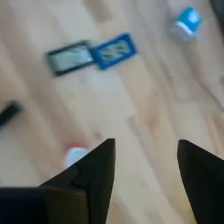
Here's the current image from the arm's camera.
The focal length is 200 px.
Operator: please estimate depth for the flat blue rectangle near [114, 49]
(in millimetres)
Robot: Close to 303 mm.
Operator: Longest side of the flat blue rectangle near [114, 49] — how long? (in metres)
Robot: I'd guess 0.066 m.
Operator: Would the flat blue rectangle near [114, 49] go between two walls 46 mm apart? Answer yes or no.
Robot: yes
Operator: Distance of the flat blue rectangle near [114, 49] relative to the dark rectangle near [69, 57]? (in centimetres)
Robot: Around 6.8 cm.
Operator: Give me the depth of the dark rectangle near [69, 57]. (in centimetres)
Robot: The depth is 28.2 cm.
